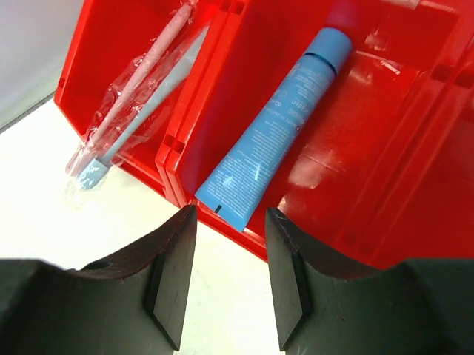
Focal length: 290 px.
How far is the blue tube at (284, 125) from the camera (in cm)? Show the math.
Physical size ≈ 15.4 cm
Edge pixels: (217, 213), (349, 41)
Size in the image = √((349 − 217)² + (213 − 41)²) = 217 px
Distance from the camera = focal length × physical size / size in the image = 290 × 15.4 / 217 = 20.6 cm
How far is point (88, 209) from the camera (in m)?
0.323
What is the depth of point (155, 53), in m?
0.255
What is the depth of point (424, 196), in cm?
20.1
